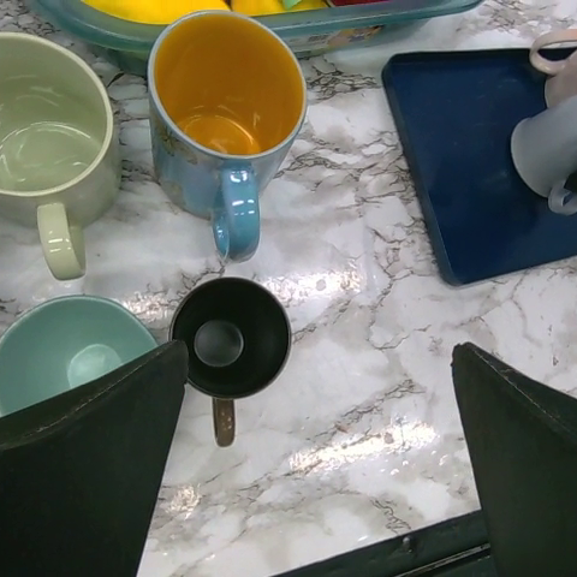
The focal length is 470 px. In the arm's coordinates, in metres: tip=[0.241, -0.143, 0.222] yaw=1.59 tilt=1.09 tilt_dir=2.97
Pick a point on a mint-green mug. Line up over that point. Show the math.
Mint-green mug: at (69, 341)
Spot straight below the gripper: (237, 368)
Offset right in the picture ≈ -0.104 m
Offset up in the picture ≈ 0.015 m
Picture right, in the arm's axes = (cos(yaw), sin(yaw)) = (cos(1.59), sin(1.59)) = (-0.019, 1.000)
Picture up, in the arm's axes = (-sin(yaw), cos(yaw)) = (-1.000, -0.019)
Move = offset right · picture right + offset up · picture up = -0.104 · (-0.019, 1.000) + 0.015 · (-1.000, -0.019) = (-0.013, -0.104) m
Target = tip + move = (0.241, -0.143) + (-0.013, -0.104) = (0.228, -0.247) m
Length of the move = √((-0.013)² + (-0.104)²) = 0.105 m
Lined up before the move (within 0.02 m)? 0.105 ≥ 0.02, so no
